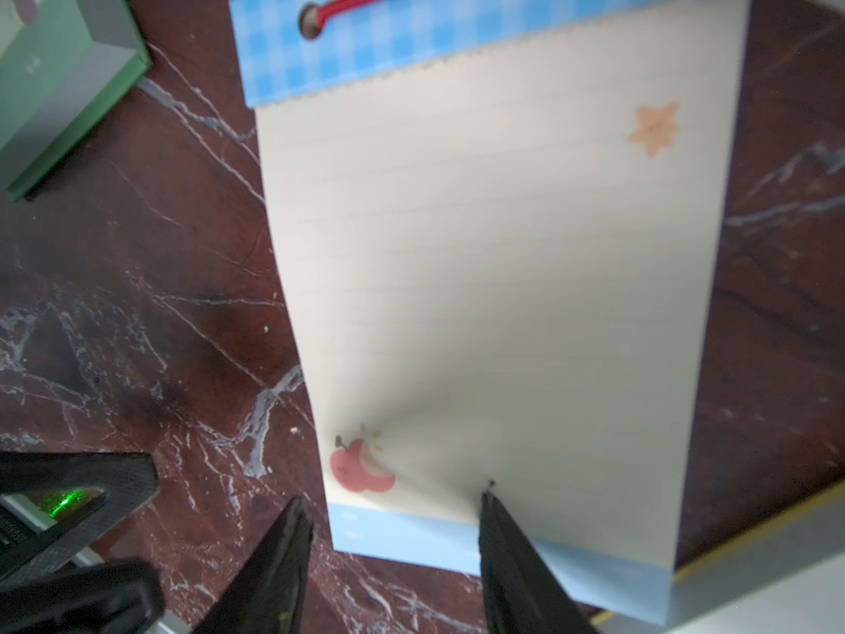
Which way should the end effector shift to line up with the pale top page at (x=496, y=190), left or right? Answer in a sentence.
Aligning the TCP with the pale top page at (x=496, y=190) requires a shift to the right.

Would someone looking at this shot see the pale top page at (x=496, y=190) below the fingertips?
No.

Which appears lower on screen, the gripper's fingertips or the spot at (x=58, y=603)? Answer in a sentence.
The spot at (x=58, y=603) is lower in the image.

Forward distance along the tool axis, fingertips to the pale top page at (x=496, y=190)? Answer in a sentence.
The pale top page at (x=496, y=190) lies ahead of the gripper tips, along the gripper axis, by 0.5 in.

